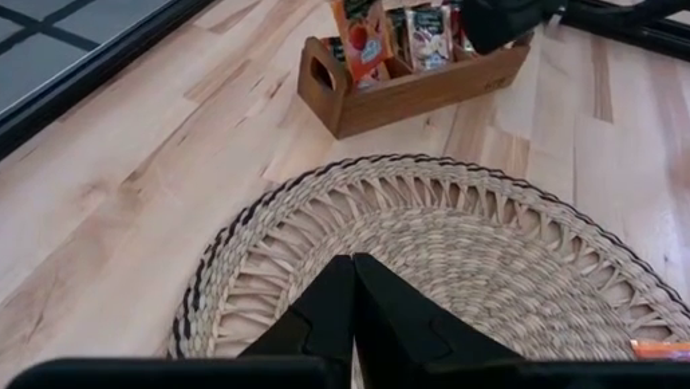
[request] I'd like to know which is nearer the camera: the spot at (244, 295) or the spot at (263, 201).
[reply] the spot at (244, 295)
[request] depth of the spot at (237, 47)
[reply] 47.6 centimetres
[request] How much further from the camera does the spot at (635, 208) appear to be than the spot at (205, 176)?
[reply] 6.4 centimetres
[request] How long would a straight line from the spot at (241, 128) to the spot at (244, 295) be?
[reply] 17.0 centimetres
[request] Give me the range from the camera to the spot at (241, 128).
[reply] 39.2 centimetres
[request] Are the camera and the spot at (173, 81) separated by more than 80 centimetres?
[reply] no
